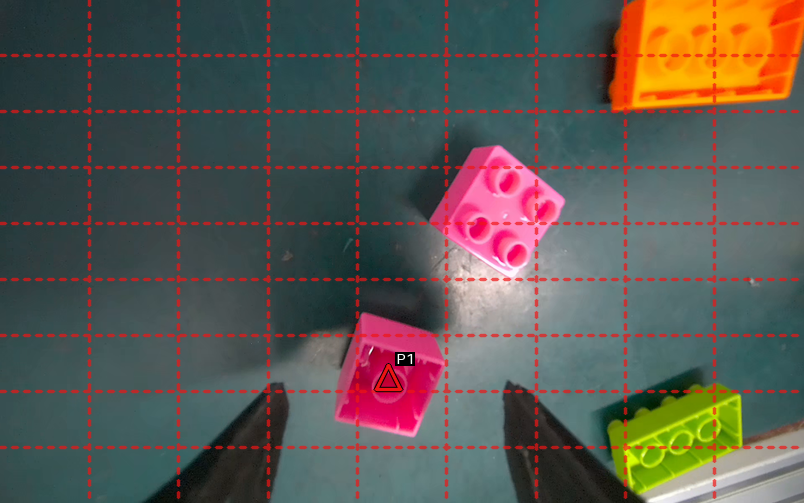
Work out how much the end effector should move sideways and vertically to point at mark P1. left: 0.4 centimetres; up: 0.3 centimetres
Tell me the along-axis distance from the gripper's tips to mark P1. 0.7 centimetres
